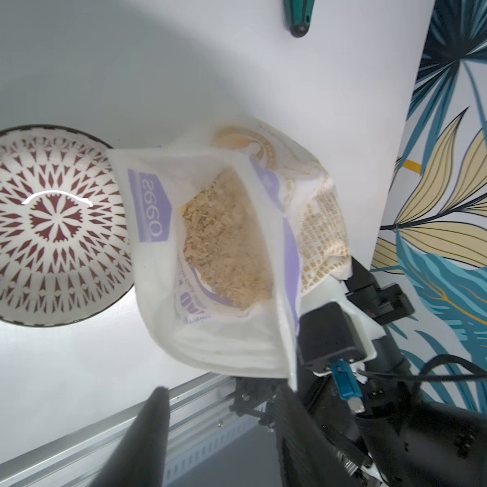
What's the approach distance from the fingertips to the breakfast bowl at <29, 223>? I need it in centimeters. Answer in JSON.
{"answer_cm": 11.3}

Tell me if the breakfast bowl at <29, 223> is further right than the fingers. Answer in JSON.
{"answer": false}

